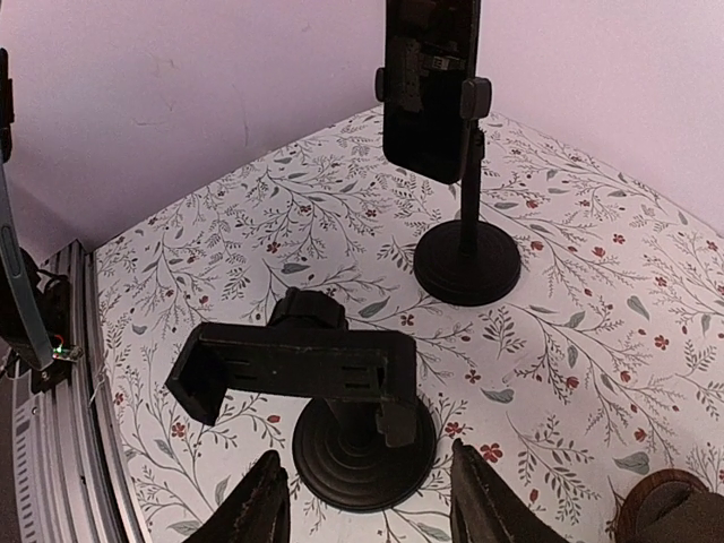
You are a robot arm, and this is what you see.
Let me know the depth of the spot at pixel (489,359). In centimeters, please.

Approximately 31.5 cm.

How far from the camera would you say the spot at pixel (139,474) is in centimeters?

About 27.6 cm.

Estimate the distance from the camera to the spot at pixel (114,257). In centimeters, please.

50.4 cm or so.

camera to the spot at pixel (299,196) distance pls
In centimeters, please.

52.3 cm from the camera.

How far is the spot at pixel (489,359) located from the spot at pixel (29,243) in centimeters?

Roughly 74.1 cm.

Estimate the camera's range to the spot at pixel (553,342). In centimeters, please.

Looks like 31.3 cm.

What's the depth to the spot at pixel (66,60) in centimeters?

Looks like 40.2 cm.

